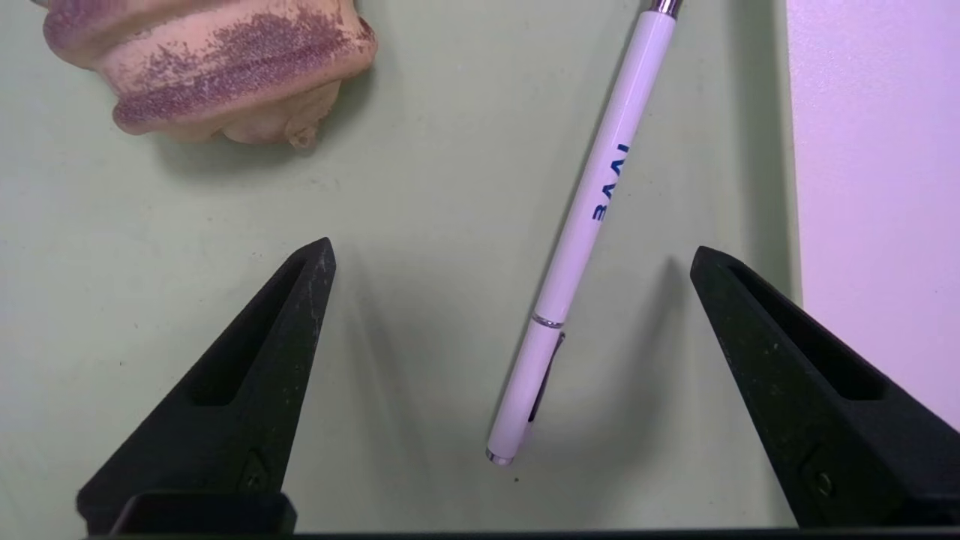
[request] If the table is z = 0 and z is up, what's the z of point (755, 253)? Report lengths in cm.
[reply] 0.0cm
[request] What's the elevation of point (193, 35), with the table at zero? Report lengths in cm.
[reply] 3.8cm
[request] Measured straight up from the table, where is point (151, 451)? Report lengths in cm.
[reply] 7.6cm
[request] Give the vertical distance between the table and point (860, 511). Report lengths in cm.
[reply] 7.5cm
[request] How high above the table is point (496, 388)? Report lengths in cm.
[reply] 0.0cm
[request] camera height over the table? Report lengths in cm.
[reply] 13.3cm
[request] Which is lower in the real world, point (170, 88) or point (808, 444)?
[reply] point (170, 88)
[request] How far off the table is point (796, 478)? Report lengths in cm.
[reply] 6.2cm
